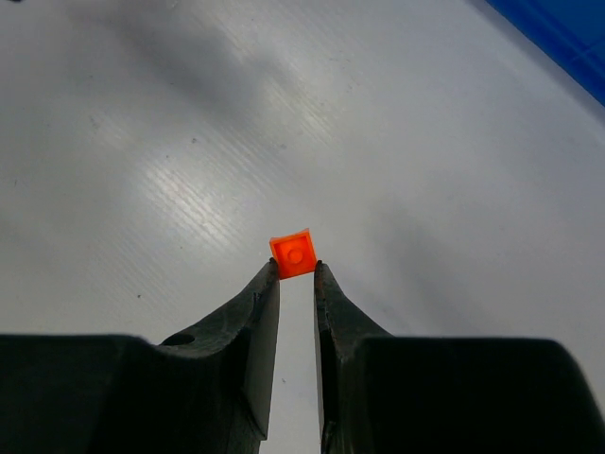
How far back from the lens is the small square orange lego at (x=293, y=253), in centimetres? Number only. 14.8
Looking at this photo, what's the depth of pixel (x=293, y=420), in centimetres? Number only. 27.5
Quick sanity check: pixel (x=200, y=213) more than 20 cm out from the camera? Yes
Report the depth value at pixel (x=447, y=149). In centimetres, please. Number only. 24.7
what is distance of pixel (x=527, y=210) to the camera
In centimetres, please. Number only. 24.7
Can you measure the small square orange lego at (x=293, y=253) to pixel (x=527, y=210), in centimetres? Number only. 18.2
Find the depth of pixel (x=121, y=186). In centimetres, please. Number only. 26.9
